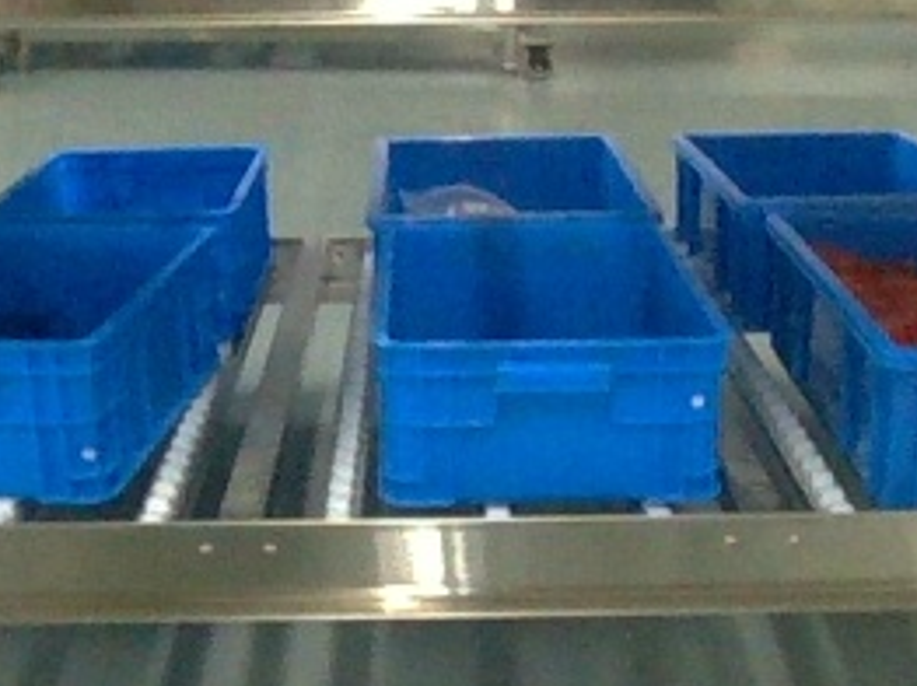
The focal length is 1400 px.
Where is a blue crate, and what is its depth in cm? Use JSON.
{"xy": [502, 421], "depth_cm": 124.7}
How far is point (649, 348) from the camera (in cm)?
121.0
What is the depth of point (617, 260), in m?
1.584
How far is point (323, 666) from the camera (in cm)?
161.7
